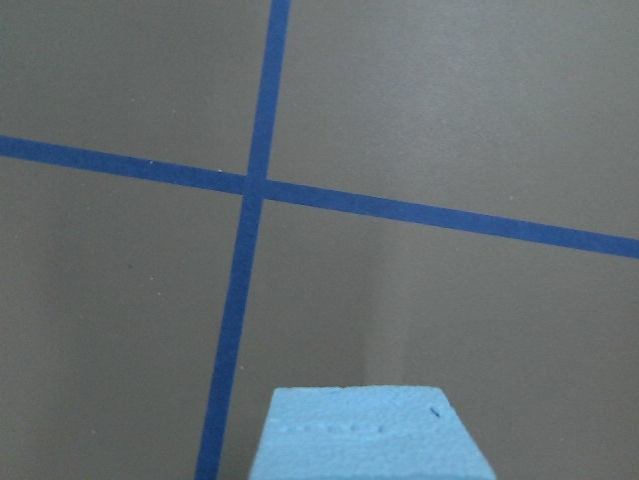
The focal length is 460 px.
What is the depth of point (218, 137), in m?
0.230
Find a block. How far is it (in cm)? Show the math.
Location: (351, 432)
Endpoints: (263, 433), (467, 433)
Apparent span = 467 - 263 = 204 px
Real span ≈ 5.6 cm
Distance from the camera = focal length × real span / apparent span = 460 × 5.6 / 204 = 12.6 cm
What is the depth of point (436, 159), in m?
0.236
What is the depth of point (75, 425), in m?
0.208
